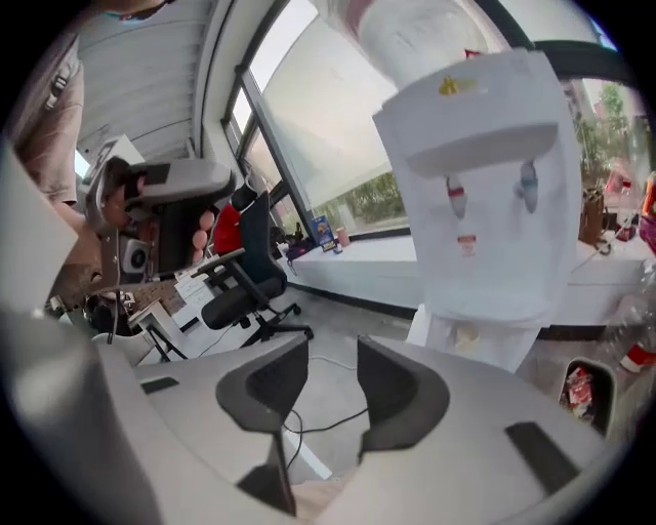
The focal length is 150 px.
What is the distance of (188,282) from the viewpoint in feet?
5.790

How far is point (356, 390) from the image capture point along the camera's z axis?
1.868ft

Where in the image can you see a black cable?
(334, 425)

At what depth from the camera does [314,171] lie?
46.21 inches

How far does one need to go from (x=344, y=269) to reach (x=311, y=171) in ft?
2.828

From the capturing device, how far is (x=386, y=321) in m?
0.870

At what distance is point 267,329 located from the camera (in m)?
1.021

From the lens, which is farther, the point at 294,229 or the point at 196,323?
the point at 196,323

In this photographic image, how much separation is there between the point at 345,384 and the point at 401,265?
612mm

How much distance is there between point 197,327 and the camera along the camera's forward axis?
201.0 centimetres

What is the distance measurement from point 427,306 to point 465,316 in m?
0.094

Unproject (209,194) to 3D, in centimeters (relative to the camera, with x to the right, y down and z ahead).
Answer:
(-10.0, -5.5, 10.4)

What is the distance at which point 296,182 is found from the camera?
1332mm

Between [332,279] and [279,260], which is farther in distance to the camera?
[279,260]

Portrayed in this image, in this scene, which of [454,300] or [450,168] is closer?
[450,168]

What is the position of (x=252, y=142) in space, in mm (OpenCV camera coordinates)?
(-931, -1417, 1481)

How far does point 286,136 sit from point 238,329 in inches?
77.02

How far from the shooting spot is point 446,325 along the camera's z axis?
29.8 cm
